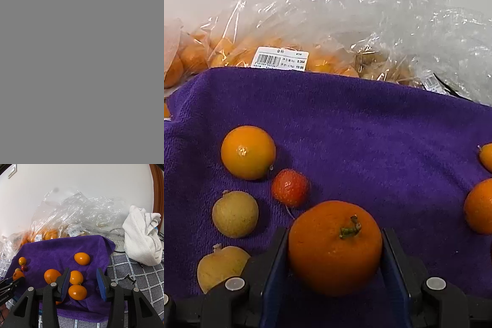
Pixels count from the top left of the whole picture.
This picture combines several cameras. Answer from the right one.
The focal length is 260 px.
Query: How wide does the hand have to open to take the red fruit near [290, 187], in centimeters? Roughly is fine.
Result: 2cm, roughly.
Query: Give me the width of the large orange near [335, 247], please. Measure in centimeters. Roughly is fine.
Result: Probably around 4cm.
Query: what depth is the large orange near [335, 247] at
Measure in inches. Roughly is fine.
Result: Approximately 4in.
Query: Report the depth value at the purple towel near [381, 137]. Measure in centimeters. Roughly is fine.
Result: I'd estimate 22cm.
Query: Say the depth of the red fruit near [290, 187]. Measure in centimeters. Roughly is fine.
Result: 14cm.
